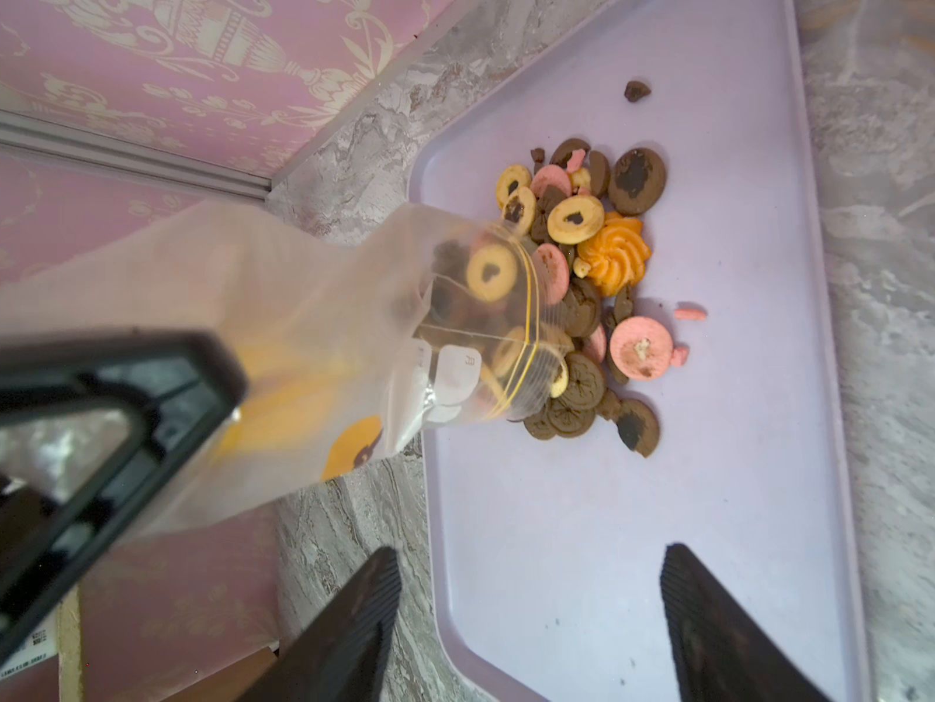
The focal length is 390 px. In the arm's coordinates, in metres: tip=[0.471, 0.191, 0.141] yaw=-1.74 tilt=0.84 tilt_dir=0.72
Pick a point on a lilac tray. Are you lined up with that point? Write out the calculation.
Lilac tray: pixel (692, 518)
Where the gripper would land, going straight down: (698, 465)
Error right in the image ≈ -0.003 m
Error up in the image ≈ -0.025 m
Image right, in the arm's axes = (cos(yaw), sin(yaw)) = (cos(-1.74), sin(-1.74)) = (-0.168, -0.986)
Image up, in the arm's axes = (-sin(yaw), cos(yaw)) = (0.986, -0.168)
Move = error right × image right + error up × image up = -0.003 × (-0.168, -0.986) + (-0.025) × (0.986, -0.168) = (-0.024, 0.007) m
Goal = tip + move = (0.471, 0.191) + (-0.024, 0.007) = (0.447, 0.198) m
Length of the move = √((-0.024)² + 0.007²) = 0.025 m
Lined up (within 0.02 m)? 0.025 ≥ 0.02, so no
